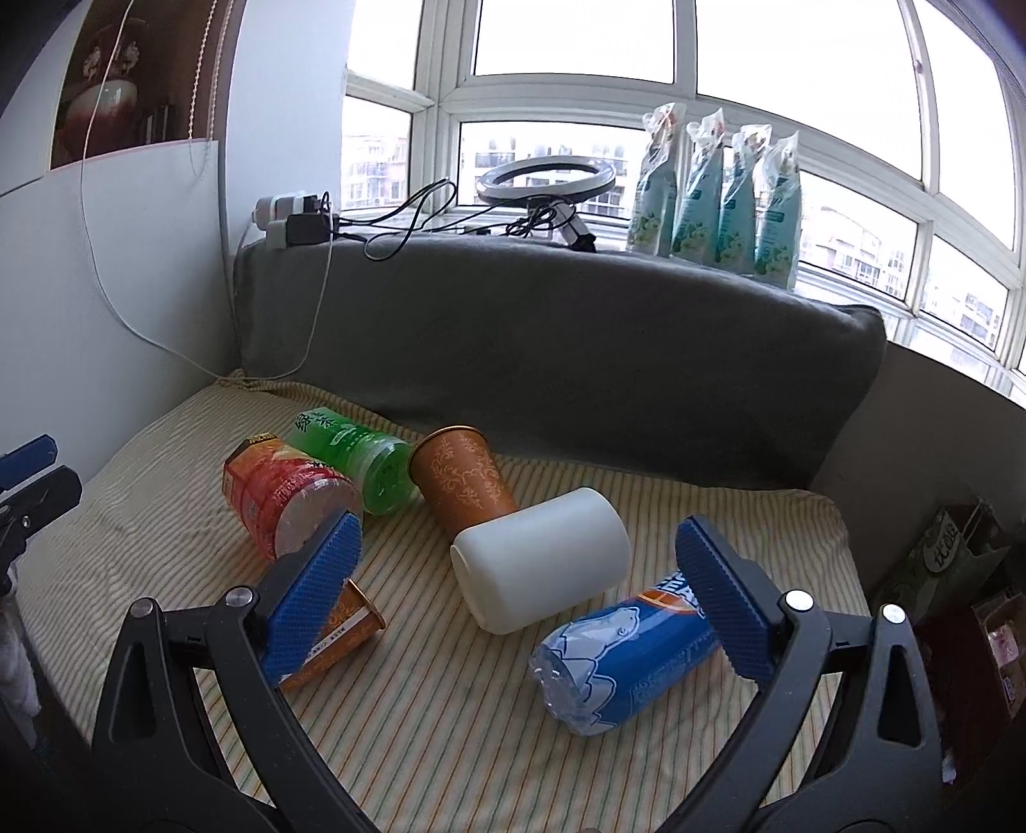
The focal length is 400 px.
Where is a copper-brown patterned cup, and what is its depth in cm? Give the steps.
Position in the image: (454, 470)
Edge pixels: (424, 496), (494, 462)
Size in pixels = √((494 − 424)² + (496 − 462)²) = 78 px
Actual size ≈ 5.8 cm
Distance = focal length × actual size ÷ size in pixels = 400 × 5.8 ÷ 78 = 29.7 cm
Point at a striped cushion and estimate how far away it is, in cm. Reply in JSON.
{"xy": [433, 724], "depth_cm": 16.3}
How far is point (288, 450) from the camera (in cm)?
25.4
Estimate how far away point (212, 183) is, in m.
0.396
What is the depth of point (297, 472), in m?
0.225
